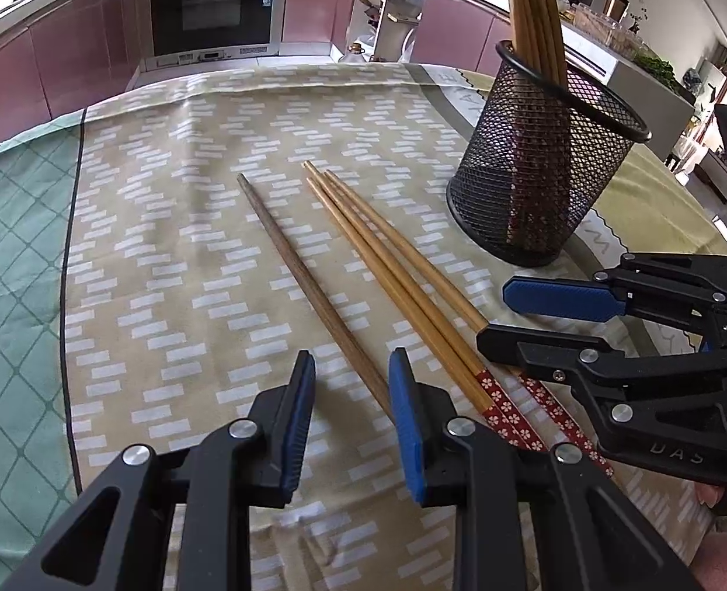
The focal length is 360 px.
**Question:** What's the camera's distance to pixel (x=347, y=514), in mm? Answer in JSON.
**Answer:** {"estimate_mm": 106}

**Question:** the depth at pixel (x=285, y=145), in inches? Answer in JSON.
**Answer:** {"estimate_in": 8.1}

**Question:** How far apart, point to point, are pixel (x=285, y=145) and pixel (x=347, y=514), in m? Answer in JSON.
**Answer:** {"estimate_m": 0.199}

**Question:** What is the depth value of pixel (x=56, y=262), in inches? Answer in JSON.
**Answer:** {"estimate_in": 5.1}

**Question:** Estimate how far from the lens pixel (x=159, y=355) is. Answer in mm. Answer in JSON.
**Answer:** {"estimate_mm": 122}

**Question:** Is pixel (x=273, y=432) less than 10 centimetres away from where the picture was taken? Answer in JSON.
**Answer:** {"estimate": true}

